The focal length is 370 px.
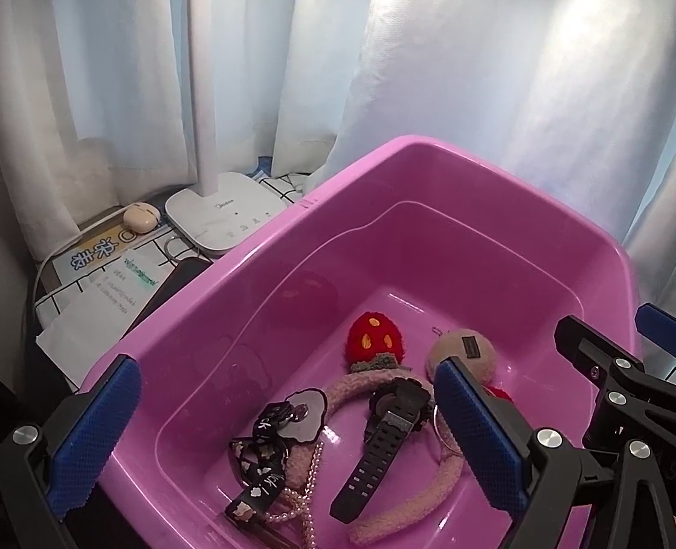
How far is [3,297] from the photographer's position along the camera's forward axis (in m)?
0.364

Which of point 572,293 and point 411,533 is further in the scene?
point 572,293

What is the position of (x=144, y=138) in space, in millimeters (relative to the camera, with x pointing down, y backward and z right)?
(-164, -379, -230)

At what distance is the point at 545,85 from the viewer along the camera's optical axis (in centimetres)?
25.1

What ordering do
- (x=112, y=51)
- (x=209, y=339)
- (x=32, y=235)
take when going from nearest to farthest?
(x=209, y=339) → (x=112, y=51) → (x=32, y=235)

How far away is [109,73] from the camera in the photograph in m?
0.308

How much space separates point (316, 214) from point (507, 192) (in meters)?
0.179

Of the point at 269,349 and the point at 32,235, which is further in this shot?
the point at 32,235

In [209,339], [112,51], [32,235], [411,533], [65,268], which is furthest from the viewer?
[65,268]

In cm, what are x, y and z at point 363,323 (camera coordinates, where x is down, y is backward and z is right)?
(4.6, -34.6, 2.5)

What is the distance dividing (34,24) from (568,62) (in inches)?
19.92

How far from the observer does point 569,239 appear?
277 mm

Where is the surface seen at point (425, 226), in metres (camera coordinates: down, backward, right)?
(-0.046, -0.353, 0.086)

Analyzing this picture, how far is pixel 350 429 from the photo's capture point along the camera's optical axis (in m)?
0.303

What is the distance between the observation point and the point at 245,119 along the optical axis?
0.472m

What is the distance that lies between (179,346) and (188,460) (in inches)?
4.35

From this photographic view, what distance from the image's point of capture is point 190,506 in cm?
14.7

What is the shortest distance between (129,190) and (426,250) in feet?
1.272

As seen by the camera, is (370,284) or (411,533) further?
(370,284)

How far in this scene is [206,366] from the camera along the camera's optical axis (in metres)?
0.192

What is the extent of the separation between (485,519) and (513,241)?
0.769ft

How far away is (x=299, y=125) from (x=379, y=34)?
0.764 ft

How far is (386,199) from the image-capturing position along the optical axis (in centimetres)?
31.2
